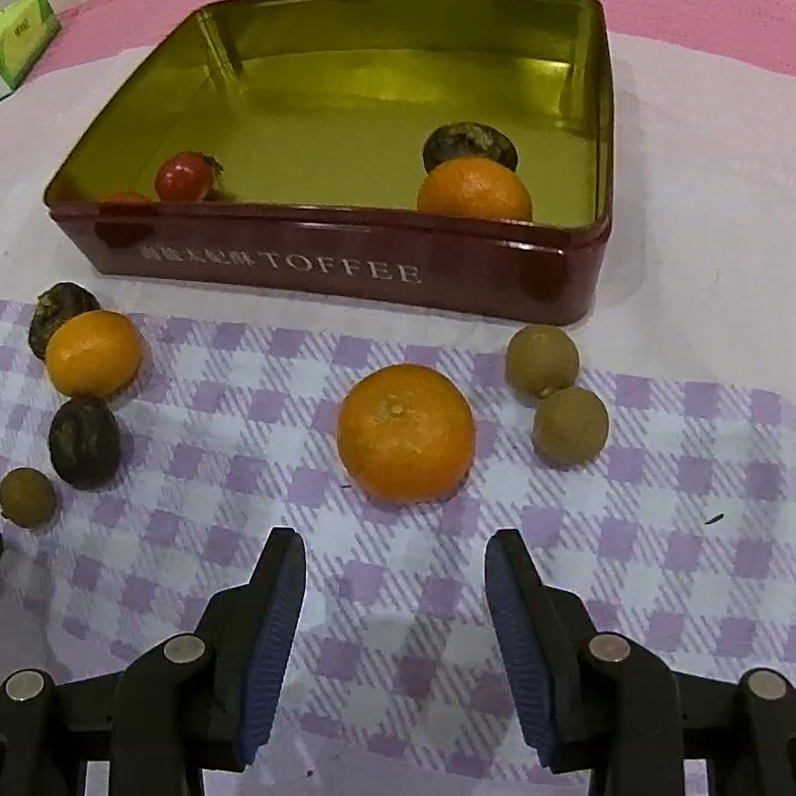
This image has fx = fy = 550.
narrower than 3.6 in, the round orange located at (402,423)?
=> Yep
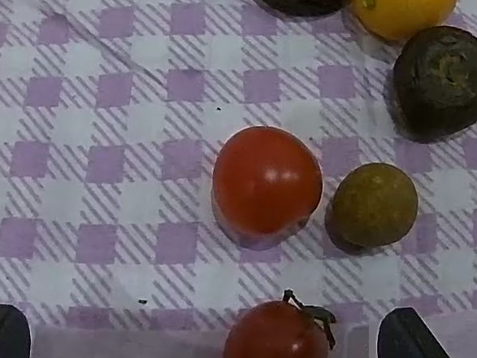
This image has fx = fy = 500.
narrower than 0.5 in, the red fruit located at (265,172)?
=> Nope
